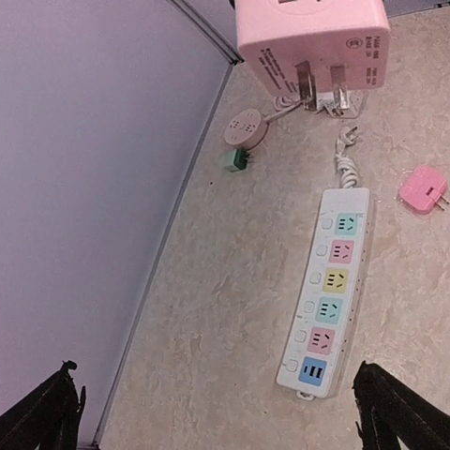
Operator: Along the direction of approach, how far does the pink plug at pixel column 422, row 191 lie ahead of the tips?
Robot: approx. 12.4 inches
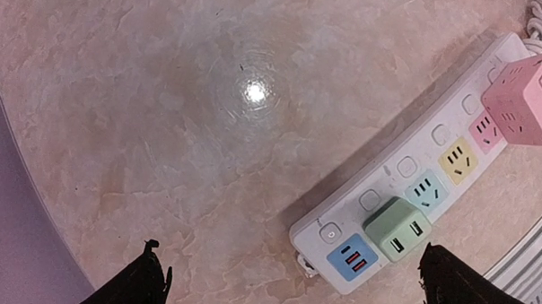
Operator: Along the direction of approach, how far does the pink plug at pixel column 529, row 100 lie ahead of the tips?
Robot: approx. 4.6 inches
